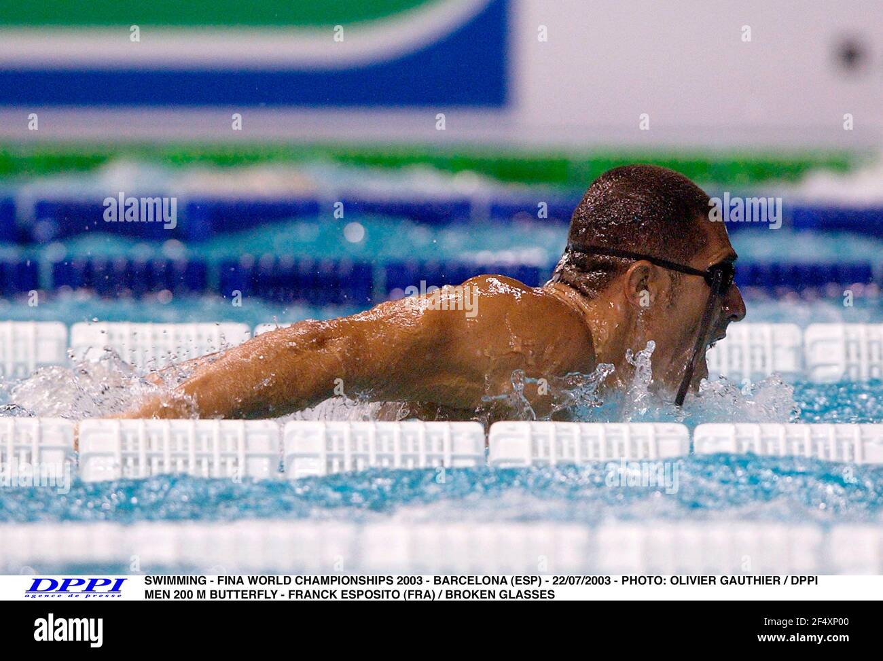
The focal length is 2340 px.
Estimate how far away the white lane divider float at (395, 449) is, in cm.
458.2
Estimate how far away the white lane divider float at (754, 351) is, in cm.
741.8
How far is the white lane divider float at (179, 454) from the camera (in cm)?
441.0
